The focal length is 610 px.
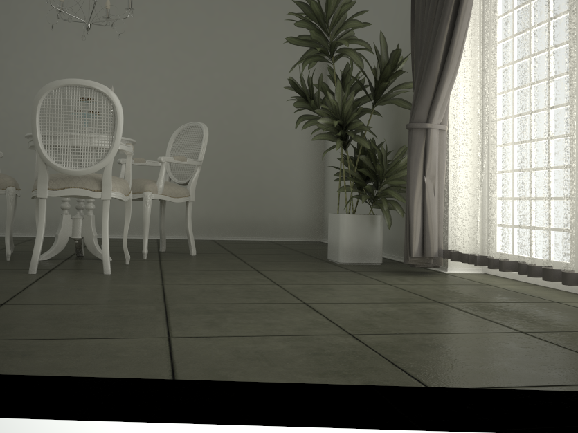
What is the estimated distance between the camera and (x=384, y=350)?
184 cm

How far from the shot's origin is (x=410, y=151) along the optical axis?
3812 mm

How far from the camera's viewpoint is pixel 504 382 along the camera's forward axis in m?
1.54

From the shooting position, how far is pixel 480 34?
357cm

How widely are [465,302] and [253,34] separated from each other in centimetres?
477

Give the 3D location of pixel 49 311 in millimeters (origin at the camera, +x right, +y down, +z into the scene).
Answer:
(-877, 347, 2262)

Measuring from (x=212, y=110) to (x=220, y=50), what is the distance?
69 cm

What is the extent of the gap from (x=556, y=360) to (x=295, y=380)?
2.60 feet

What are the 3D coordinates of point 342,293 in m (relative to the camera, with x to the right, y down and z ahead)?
(0.25, 0.36, 2.96)

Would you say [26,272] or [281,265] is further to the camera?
[281,265]

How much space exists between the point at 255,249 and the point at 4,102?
310 cm

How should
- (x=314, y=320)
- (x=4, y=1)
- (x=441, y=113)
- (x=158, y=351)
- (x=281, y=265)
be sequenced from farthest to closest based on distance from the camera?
1. (x=4, y=1)
2. (x=281, y=265)
3. (x=441, y=113)
4. (x=314, y=320)
5. (x=158, y=351)

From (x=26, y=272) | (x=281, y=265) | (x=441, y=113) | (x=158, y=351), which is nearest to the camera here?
(x=158, y=351)

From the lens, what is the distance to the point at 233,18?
21.9 ft

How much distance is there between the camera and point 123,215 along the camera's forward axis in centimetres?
649

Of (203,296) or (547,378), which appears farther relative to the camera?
(203,296)

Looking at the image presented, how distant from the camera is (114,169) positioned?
6453mm

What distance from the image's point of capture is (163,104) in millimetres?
6543

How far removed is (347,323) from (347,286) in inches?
38.7

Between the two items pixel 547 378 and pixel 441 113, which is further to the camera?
pixel 441 113

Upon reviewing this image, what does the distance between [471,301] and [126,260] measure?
7.07 feet

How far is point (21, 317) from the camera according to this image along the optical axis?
2.13 meters

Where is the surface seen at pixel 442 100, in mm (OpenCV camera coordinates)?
(935, -705, 3690)
